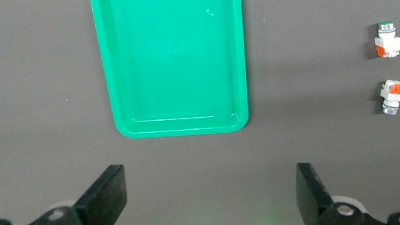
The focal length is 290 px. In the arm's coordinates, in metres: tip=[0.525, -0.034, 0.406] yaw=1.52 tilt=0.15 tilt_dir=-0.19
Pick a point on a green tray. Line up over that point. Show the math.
Green tray: pixel (168, 44)
Spot straight below the gripper: (229, 55)
Offset right in the picture ≈ -0.115 m
Offset up in the picture ≈ 0.023 m
Picture right, in the arm's axes = (cos(yaw), sin(yaw)) = (cos(1.52), sin(1.52)) = (0.051, 0.999)
Picture up, in the arm's axes = (-sin(yaw), cos(yaw)) = (-0.999, 0.051)
Move = offset right × picture right + offset up × picture up = -0.115 × (0.051, 0.999) + 0.023 × (-0.999, 0.051) = (-0.029, -0.114) m
Goal = tip + move = (0.525, -0.034) + (-0.029, -0.114) = (0.496, -0.148) m
Length of the move = √((-0.029)² + (-0.114)²) = 0.118 m
Lined up before the move (within 0.02 m)? 0.118 ≥ 0.02, so no
